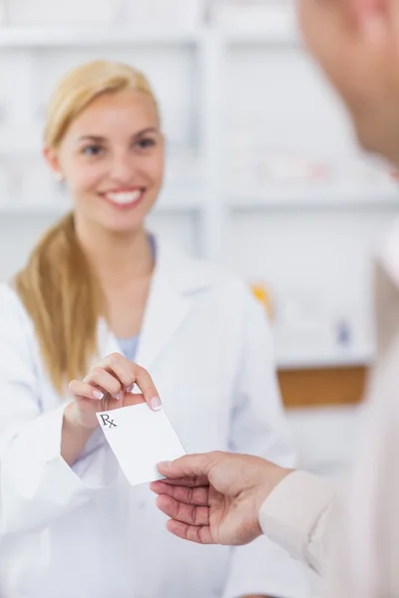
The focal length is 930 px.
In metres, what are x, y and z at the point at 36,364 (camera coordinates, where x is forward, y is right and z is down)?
(1.06, -0.19, 0.07)

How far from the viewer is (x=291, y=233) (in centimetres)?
268

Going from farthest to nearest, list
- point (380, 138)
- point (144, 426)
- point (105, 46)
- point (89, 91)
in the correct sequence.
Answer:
point (105, 46) → point (89, 91) → point (144, 426) → point (380, 138)

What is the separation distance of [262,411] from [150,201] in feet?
0.99

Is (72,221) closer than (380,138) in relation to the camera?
No

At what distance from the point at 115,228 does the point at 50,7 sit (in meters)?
1.38

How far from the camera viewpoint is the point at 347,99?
1.77ft

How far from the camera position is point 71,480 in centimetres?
97

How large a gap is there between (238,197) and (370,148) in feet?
6.36

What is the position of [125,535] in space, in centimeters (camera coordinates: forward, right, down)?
(104, -8, 27)

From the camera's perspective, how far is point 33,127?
231 centimetres

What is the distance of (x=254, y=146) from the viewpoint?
249 cm

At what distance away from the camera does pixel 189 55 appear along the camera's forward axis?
246cm

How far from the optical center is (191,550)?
107 cm

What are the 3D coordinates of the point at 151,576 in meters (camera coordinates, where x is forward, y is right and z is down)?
(1.05, -0.05, 0.31)

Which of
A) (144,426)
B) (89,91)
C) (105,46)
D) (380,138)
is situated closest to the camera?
(380,138)

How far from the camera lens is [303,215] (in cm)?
268

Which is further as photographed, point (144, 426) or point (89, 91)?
point (89, 91)

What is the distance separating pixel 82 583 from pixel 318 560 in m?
0.33

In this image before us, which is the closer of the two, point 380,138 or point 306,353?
point 380,138

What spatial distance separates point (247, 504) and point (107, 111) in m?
0.50

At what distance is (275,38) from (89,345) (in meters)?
1.63

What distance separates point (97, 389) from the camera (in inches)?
36.6
